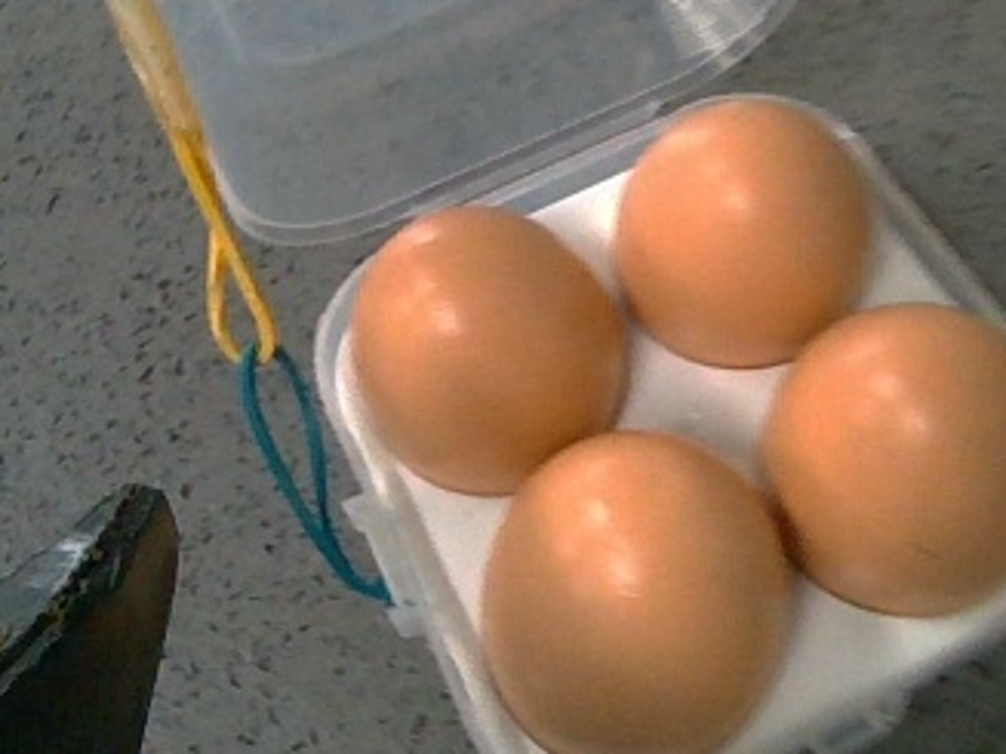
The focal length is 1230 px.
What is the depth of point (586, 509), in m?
0.154
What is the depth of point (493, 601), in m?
0.161
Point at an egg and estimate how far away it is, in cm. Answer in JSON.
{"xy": [641, 577], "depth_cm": 15.0}
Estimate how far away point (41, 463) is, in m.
0.229
